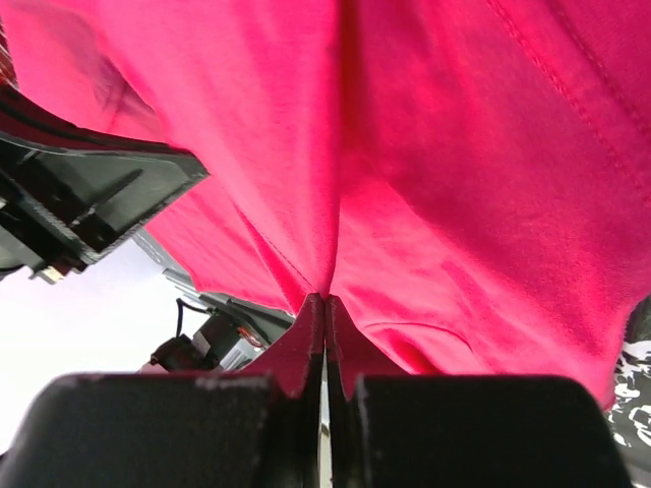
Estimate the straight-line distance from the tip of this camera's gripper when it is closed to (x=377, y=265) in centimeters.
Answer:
7.3

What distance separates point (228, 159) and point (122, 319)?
2.562ft

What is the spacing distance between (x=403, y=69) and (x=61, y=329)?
2.875 ft

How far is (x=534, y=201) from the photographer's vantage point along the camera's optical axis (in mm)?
119

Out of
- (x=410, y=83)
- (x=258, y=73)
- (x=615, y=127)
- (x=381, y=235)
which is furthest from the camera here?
(x=381, y=235)

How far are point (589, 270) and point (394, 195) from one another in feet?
0.238

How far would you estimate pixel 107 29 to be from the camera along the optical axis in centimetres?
19.5

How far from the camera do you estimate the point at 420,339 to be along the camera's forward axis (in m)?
0.245

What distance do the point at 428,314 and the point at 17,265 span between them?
0.240m

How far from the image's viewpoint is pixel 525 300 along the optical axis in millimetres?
138

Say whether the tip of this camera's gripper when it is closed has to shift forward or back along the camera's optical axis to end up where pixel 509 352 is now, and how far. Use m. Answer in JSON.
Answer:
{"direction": "forward", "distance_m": 0.028}

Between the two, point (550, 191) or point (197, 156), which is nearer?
point (550, 191)

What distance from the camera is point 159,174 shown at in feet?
0.706

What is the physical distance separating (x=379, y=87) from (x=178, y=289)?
85.0 centimetres

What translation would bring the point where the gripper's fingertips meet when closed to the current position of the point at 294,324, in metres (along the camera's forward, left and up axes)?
(-0.041, 0.008, -0.001)

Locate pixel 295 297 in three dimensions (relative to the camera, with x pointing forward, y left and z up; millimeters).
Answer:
(319, 27, -39)

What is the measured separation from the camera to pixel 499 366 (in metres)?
0.191

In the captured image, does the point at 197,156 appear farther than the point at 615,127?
Yes

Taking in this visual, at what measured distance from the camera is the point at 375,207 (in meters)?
0.176

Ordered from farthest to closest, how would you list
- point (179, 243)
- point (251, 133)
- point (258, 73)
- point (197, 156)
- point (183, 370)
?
point (183, 370) → point (179, 243) → point (197, 156) → point (251, 133) → point (258, 73)

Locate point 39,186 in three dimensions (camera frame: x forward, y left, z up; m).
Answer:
(0.202, 0.149, 0.032)

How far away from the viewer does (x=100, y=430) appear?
3.1cm

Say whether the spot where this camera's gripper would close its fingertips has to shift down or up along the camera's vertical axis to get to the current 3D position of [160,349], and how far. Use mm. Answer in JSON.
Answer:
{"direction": "down", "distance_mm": 131}

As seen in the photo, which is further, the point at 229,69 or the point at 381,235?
the point at 381,235

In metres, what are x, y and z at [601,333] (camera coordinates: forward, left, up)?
(0.129, -0.089, -0.028)

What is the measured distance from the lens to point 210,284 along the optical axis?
57.9 centimetres

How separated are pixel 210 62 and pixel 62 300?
31.14 inches
